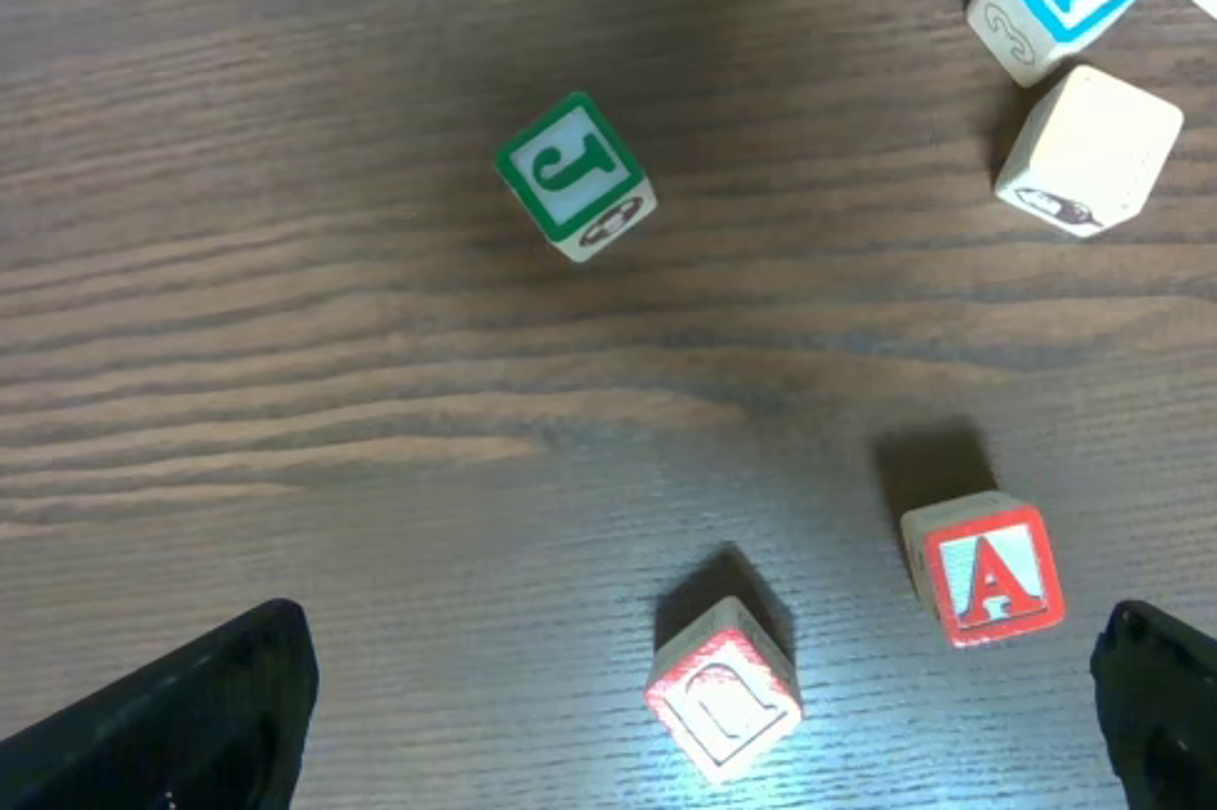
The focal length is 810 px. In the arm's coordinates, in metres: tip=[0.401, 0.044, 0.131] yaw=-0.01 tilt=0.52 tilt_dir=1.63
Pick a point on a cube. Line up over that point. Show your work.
Cube: at (986, 574)
Spot straight below the gripper: (712, 512)
Error right in the image ~ 0.068 m
Error up in the image ~ -0.010 m
Image right, in the arm's axes = (cos(yaw), sin(yaw)) = (cos(-0.01), sin(-0.01)) = (1.000, -0.010)
Image up, in the arm's axes = (-sin(yaw), cos(yaw)) = (0.010, 1.000)
Move = error right * image right + error up * image up = 0.068 * (1.000, -0.010) + (-0.010) * (0.010, 1.000) = (0.068, -0.011) m
Target = tip + move = (0.401, 0.044) + (0.068, -0.011) = (0.469, 0.033) m
Length of the move = sqrt(0.068**2 + (-0.011)**2) = 0.069 m
Lined up to begin with (within 0.02 m)? 0.069 >= 0.02, so no
